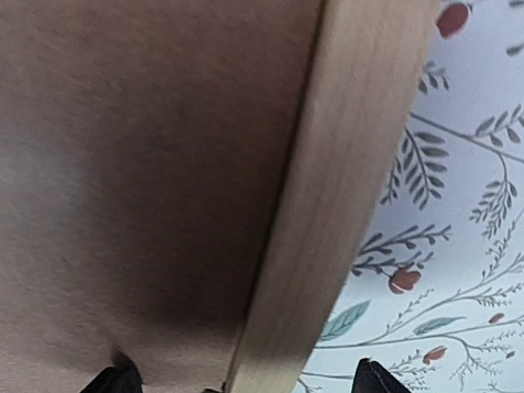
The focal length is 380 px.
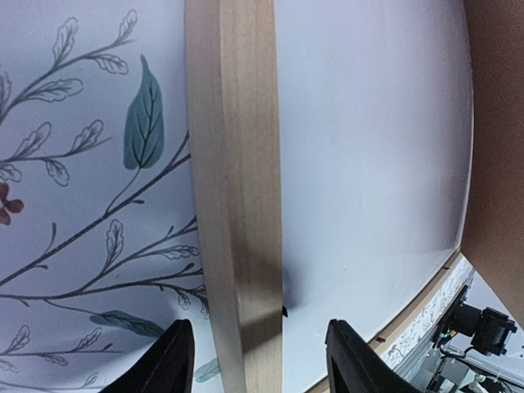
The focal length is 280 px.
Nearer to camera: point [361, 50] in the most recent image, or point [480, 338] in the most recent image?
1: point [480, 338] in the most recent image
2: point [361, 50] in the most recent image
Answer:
2: point [361, 50] in the most recent image
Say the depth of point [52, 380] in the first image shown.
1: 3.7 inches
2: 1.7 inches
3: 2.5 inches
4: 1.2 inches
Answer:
1: 3.7 inches
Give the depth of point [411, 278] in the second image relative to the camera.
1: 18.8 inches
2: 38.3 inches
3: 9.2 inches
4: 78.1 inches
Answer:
3: 9.2 inches
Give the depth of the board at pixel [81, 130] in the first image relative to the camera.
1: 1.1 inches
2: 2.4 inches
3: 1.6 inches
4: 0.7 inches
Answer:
2: 2.4 inches
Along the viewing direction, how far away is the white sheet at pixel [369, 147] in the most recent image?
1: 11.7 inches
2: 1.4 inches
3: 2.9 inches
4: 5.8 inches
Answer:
4: 5.8 inches
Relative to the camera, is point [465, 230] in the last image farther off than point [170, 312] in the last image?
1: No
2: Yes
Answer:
2: Yes
